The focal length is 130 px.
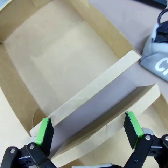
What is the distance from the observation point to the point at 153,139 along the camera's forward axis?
3.47 inches

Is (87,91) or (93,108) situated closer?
(87,91)

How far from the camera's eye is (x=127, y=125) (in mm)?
131

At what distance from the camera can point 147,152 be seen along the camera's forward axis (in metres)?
0.07

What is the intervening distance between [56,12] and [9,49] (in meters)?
0.15

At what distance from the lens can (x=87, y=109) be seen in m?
0.24

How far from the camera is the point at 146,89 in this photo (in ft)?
0.56

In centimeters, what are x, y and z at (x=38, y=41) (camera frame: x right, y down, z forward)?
(-10.3, -9.7, 26.3)

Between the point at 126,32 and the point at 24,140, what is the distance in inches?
11.01

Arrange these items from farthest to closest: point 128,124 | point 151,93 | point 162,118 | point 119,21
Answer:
point 119,21, point 162,118, point 151,93, point 128,124

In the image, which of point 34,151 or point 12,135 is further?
point 12,135

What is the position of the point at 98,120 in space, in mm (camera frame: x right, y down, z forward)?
(25, 64, 213)

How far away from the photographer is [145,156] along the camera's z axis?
0.07 m

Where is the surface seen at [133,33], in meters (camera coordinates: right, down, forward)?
(0.110, -0.111, 0.249)

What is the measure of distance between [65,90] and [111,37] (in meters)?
0.13

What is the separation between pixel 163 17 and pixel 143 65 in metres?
0.16

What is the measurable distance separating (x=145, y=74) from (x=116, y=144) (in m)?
0.15

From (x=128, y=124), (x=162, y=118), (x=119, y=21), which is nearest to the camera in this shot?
(x=128, y=124)

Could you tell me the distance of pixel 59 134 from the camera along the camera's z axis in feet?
0.80

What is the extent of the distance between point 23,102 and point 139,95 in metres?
0.20

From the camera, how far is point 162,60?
198mm

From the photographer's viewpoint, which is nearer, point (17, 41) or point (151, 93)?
point (151, 93)

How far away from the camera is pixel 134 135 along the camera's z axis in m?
0.10
